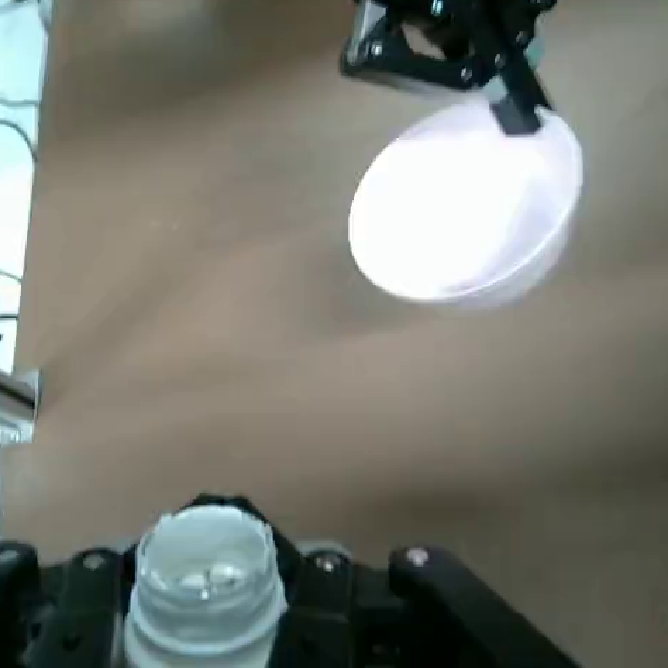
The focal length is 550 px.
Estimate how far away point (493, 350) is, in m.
0.45
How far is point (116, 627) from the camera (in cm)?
8.2
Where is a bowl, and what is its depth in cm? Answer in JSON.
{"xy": [464, 203], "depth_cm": 34.3}
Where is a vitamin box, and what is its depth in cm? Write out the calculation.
Pixel: (203, 575)
Edge pixels: (133, 586), (283, 586)
Span in pixels = 283 - 133 = 150 px
Actual span ≈ 2.8 cm
Distance from the camera = focal length · actual span / span in pixels = 550 · 2.8 / 150 = 10.3 cm
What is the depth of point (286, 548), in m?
0.12
